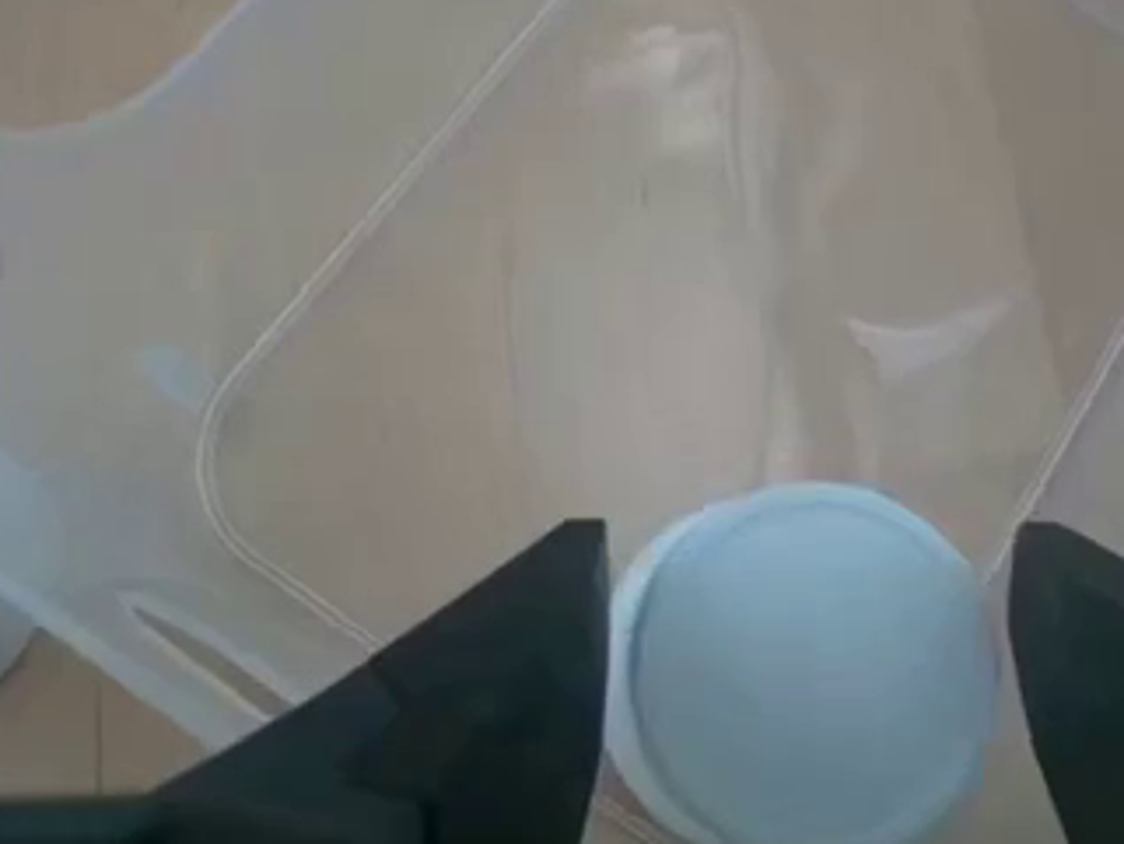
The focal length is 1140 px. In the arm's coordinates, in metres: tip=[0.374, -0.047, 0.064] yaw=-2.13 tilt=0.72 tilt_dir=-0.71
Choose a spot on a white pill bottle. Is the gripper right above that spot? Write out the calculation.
White pill bottle: at (803, 660)
Spot straight below the gripper: (813, 611)
Offset right in the picture ≈ 0.000 m
Offset up in the picture ≈ -0.005 m
Picture right, in the arm's axes = (cos(yaw), sin(yaw)) = (cos(-2.13), sin(-2.13)) = (-0.531, -0.848)
Picture up, in the arm's axes = (-sin(yaw), cos(yaw)) = (0.848, -0.531)
Move = offset right * picture right + offset up * picture up = 0.000 * (-0.531, -0.848) + (-0.005) * (0.848, -0.531) = (-0.004, 0.003) m
Target = tip + move = (0.374, -0.047) + (-0.004, 0.003) = (0.370, -0.044) m
Length of the move = sqrt((-0.004)^2 + 0.003^2) = 0.005 m
Lined up (within 0.02 m)? 0.005 < 0.02, so yes
